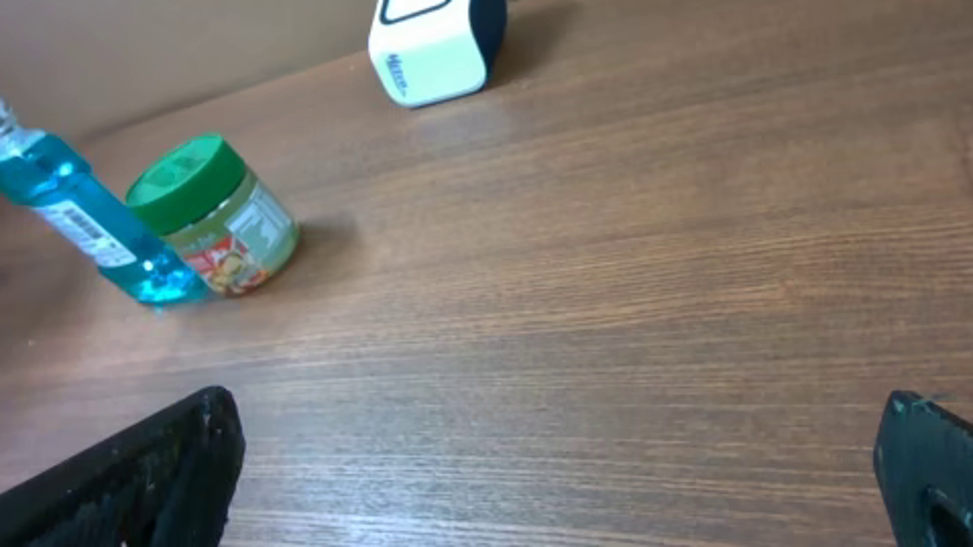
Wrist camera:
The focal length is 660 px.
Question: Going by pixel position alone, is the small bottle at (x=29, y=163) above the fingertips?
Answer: yes

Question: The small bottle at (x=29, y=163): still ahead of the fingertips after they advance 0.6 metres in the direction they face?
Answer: no

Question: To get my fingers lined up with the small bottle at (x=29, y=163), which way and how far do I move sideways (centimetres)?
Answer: 30.6 centimetres left

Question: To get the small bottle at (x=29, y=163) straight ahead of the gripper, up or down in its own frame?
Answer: down

